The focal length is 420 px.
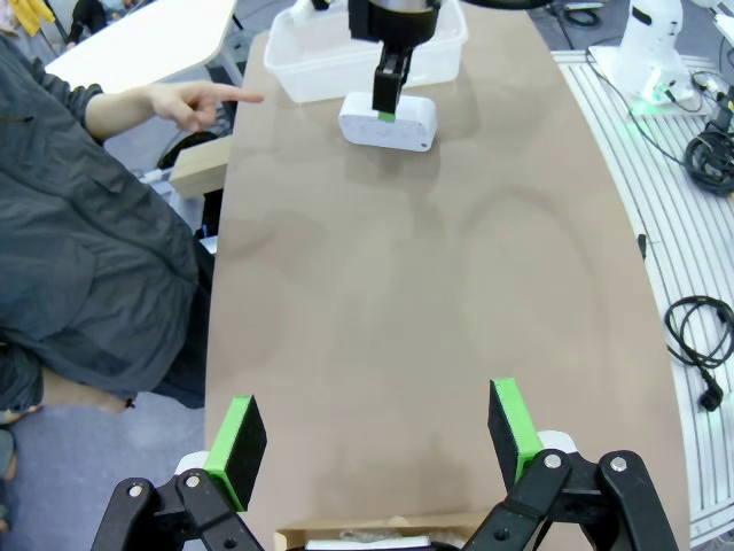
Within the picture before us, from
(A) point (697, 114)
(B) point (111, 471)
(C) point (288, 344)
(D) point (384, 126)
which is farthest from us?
(B) point (111, 471)

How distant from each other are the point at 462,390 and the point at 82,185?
572 mm

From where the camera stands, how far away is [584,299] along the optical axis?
47.3cm

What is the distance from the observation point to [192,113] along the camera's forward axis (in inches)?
19.50

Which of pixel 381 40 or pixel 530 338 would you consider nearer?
pixel 381 40

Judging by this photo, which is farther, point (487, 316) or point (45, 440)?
point (45, 440)

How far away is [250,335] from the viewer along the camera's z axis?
531 millimetres

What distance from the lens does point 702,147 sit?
2.118ft

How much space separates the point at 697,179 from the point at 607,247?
39.7 cm

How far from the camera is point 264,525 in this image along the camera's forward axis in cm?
43.4

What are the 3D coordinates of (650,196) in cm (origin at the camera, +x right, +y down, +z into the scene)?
(52.8, -16.0, 65.0)

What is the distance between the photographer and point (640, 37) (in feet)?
2.00

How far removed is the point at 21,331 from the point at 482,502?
0.60m

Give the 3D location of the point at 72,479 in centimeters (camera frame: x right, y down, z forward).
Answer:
(-139.5, 92.4, 144.1)

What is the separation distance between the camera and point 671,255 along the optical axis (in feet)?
1.98

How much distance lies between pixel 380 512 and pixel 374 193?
1.371 ft

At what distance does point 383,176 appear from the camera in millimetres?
592
